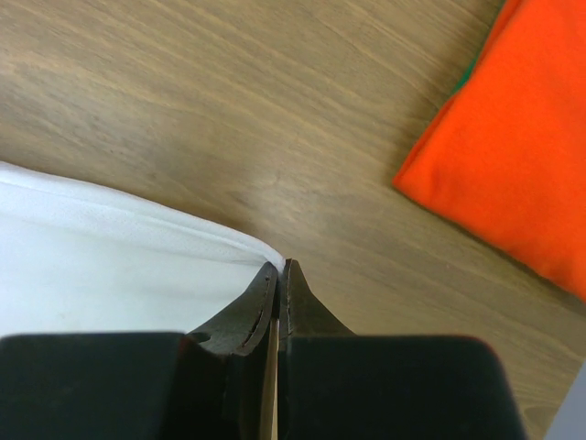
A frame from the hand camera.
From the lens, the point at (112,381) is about 0.031 metres away.
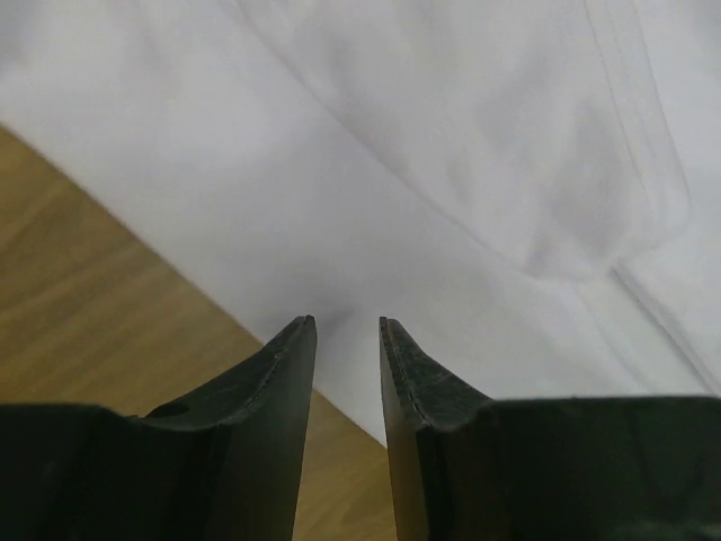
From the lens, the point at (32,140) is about 0.148 metres away.
